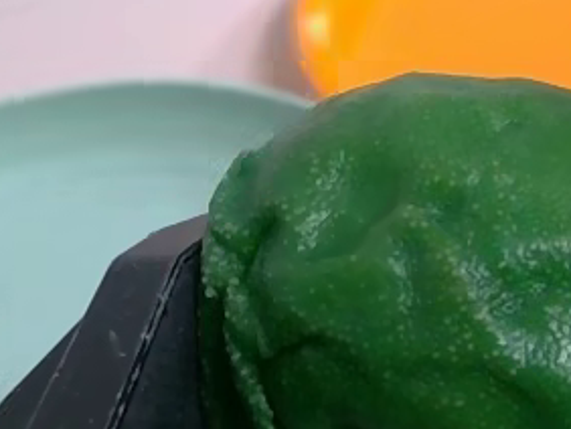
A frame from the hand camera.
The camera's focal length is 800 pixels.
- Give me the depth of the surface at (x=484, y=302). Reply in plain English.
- Depth: 66 mm.
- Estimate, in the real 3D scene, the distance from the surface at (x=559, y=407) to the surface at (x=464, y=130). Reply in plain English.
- The distance is about 28 mm.
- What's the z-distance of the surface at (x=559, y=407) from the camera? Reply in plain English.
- The camera is 63 mm from the surface at (x=559, y=407).
